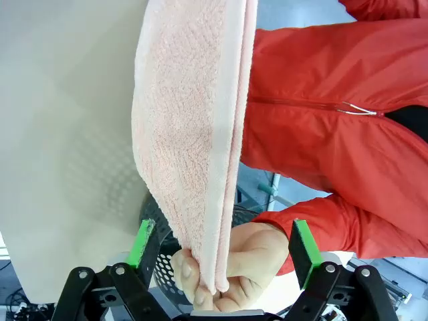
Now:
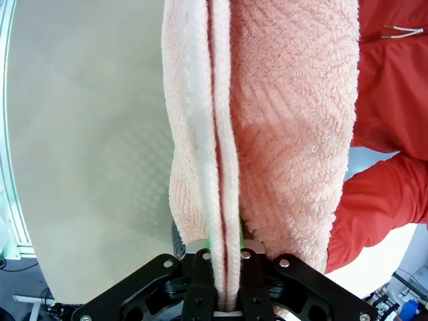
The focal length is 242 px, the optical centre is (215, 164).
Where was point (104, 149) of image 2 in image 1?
[76, 146]
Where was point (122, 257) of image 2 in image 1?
[92, 251]
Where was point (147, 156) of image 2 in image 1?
[116, 152]
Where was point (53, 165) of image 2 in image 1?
[27, 162]
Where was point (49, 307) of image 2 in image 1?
[15, 314]
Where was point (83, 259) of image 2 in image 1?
[55, 255]
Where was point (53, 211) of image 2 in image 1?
[26, 208]
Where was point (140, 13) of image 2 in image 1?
[115, 17]
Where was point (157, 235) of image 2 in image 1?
[125, 228]
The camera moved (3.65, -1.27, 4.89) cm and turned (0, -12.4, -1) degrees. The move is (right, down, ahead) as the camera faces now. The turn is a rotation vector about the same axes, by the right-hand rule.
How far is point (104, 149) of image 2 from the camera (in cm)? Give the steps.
Match in image 1: (76, 146)
Lens distortion: too large to triangulate
Depth by eye ≈ 45.7 cm
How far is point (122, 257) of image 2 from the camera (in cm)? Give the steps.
Match in image 1: (92, 251)
Lens distortion: too large to triangulate
Depth by eye ≈ 53.8 cm
